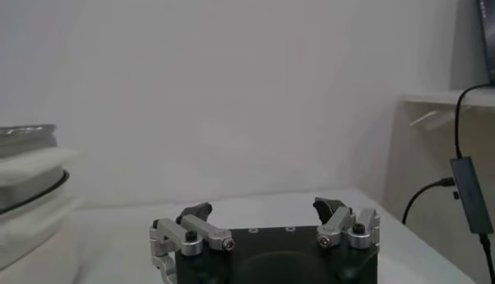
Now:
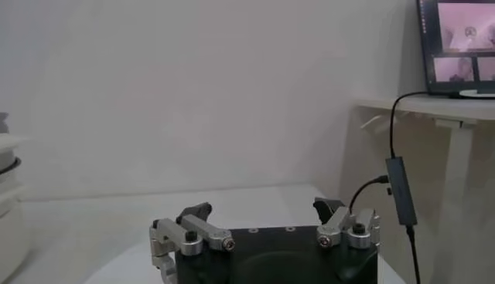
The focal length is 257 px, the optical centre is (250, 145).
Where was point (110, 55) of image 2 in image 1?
[146, 61]
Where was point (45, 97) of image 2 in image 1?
[83, 107]
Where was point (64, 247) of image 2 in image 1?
[112, 261]
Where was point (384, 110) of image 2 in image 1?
[438, 105]
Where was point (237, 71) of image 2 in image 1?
[275, 71]
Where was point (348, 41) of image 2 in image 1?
[394, 32]
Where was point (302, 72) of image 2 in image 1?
[344, 69]
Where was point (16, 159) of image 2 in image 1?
[65, 172]
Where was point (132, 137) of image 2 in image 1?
[169, 144]
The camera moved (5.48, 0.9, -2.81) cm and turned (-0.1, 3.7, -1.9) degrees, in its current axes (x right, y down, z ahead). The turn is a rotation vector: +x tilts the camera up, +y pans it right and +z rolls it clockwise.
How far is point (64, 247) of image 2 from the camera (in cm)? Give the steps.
Same point in image 1: (112, 261)
Lens distortion: small
Without the rotation = (112, 261) rotated by (0.1, -3.7, 1.9) degrees = (86, 260)
Disparity in x = 86 - 64 = 22 px
Pixels from centre = 86 - 250 = -164 px
Depth = (focal length * move right - pixels from centre * move ahead) / disparity = (257 * 5.48 - (-164) * (-2.81)) / 22 = (1408.36 - 460.84) / 22 = 947.52 / 22 = 43.1 cm
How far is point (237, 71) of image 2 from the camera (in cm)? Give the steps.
Same point in image 1: (275, 71)
Lens distortion: small
Without the rotation = (275, 71) rotated by (0.1, -3.7, 1.9) degrees = (261, 71)
Disparity in x = 261 - 237 = 24 px
Pixels from centre = 261 - 250 = 11 px
Depth = (focal length * move right - pixels from centre * move ahead) / disparity = (257 * 5.48 - 11 * (-2.81)) / 24 = (1408.36 - (-30.91)) / 24 = 1439.27 / 24 = 60.0 cm
